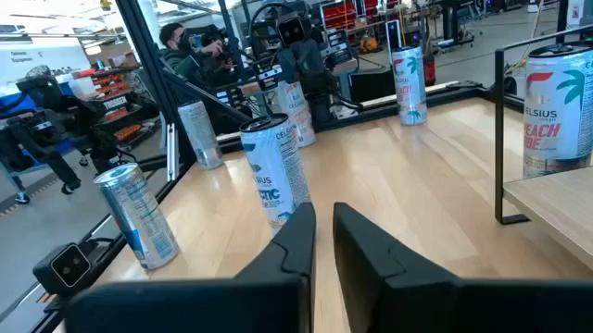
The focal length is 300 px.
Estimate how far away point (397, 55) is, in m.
0.59
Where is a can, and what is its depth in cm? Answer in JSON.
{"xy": [136, 213], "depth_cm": 36.6}
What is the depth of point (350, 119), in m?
0.74
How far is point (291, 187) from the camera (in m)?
0.33
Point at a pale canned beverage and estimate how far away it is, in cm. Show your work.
Position in the image: (406, 55)
Endpoints: (406, 46), (412, 124)
Span in pixels = sqrt((412 - 406)^2 + (124 - 46)^2) = 78 px
Real span ≈ 15.5 cm
Distance from the camera = focal length * real span / span in pixels = 300 * 15.5 / 78 = 59.6 cm
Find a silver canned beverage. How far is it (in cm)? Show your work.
Position in the image: (195, 117)
Endpoints: (189, 104), (212, 167)
Span in pixels = sqrt((212 - 189)^2 + (167 - 104)^2) = 67 px
Real span ≈ 14.9 cm
Distance from the camera = focal length * real span / span in pixels = 300 * 14.9 / 67 = 66.7 cm
